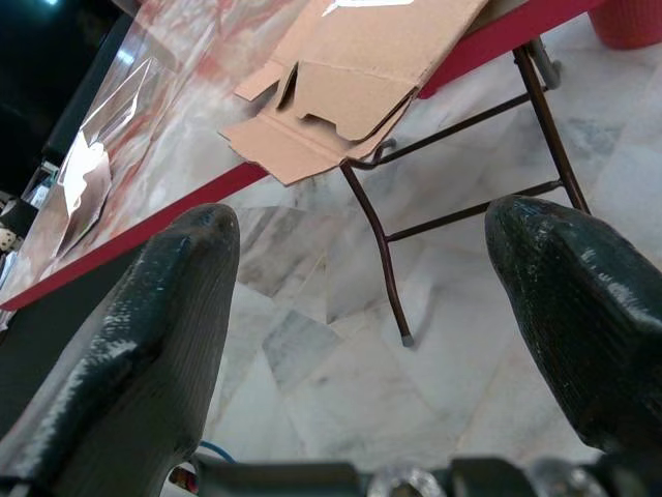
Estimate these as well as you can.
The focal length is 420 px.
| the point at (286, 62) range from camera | 11 inches. |
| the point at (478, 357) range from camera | 34 inches. |
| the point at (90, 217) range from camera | 16 inches. |
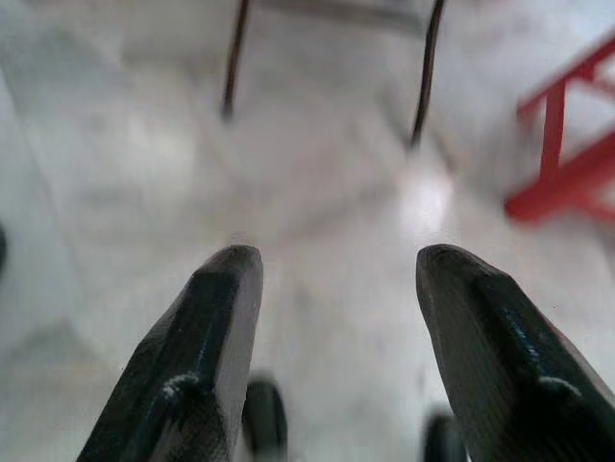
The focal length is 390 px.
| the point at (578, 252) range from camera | 33 inches. |
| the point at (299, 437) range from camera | 24 inches. |
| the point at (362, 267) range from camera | 30 inches. |
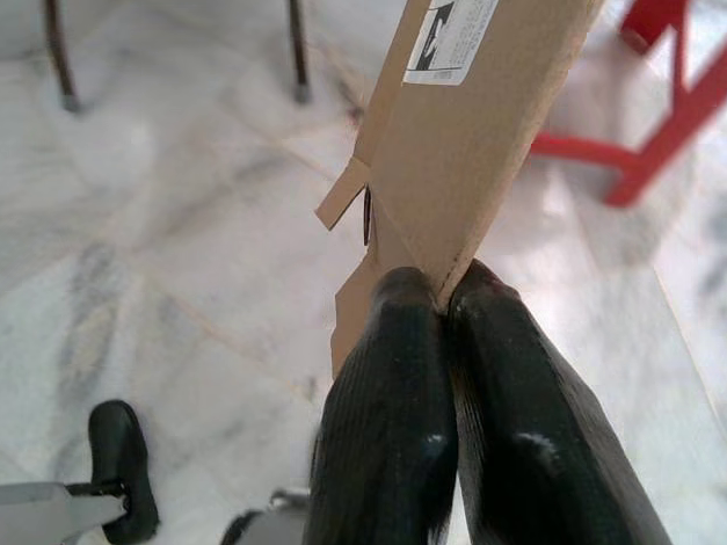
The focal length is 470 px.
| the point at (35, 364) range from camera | 27 inches. |
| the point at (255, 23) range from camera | 35 inches. |
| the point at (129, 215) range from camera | 30 inches. |
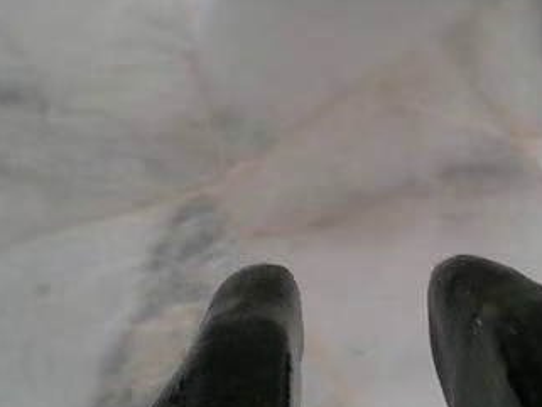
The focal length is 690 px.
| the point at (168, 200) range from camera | 27 inches. |
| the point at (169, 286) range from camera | 27 inches. |
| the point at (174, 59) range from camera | 29 inches. |
